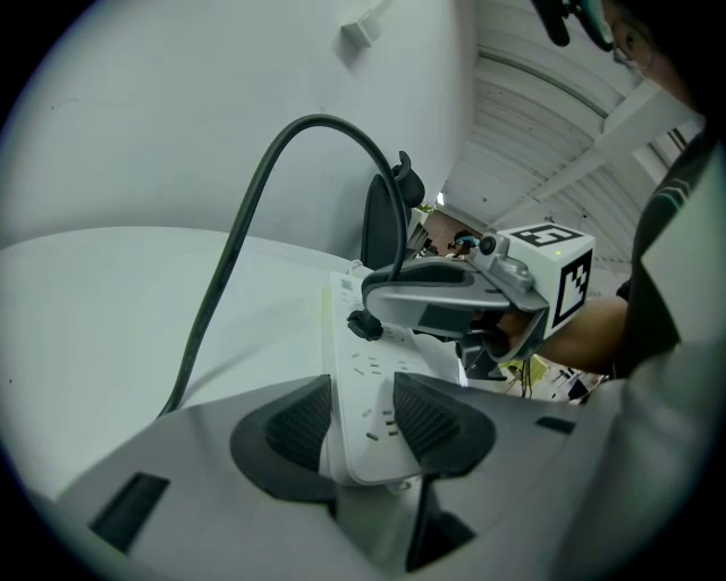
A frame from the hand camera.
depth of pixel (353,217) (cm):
71
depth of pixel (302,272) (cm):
26
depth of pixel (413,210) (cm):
116
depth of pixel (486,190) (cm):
285
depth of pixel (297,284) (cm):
23
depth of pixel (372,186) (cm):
51
